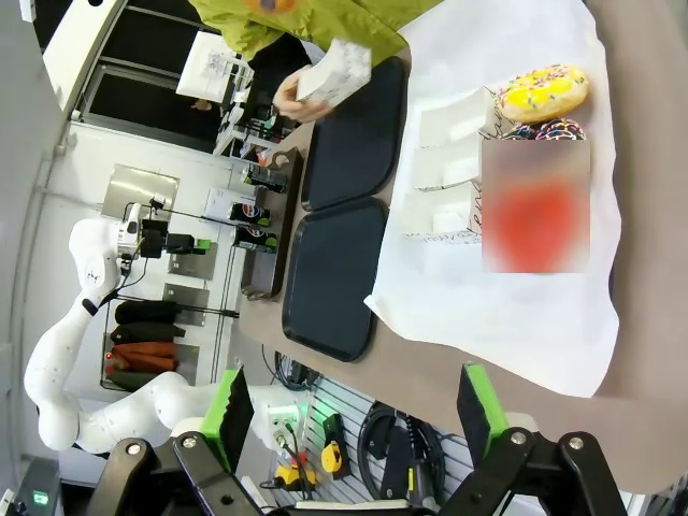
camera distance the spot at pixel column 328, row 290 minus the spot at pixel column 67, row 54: -203 cm
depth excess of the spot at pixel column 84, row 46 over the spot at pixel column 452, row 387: 240 cm
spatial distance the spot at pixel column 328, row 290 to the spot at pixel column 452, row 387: 34 cm
